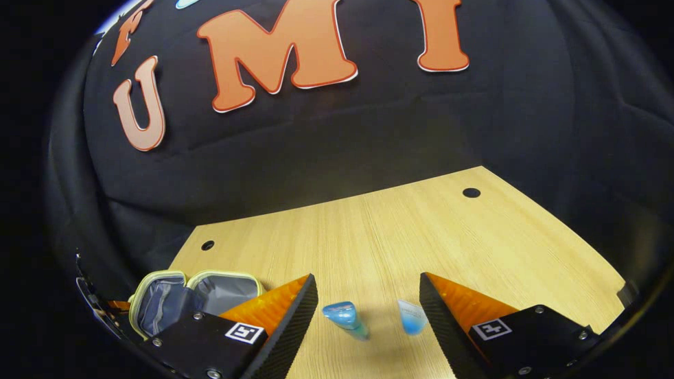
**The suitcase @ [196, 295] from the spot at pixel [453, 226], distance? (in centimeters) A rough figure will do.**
62

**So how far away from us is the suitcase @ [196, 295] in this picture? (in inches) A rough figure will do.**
15

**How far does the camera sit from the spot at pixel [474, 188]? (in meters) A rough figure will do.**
0.53

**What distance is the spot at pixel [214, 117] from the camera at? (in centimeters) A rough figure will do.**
48

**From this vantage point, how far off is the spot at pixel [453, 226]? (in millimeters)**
445

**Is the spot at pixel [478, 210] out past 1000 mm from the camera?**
No

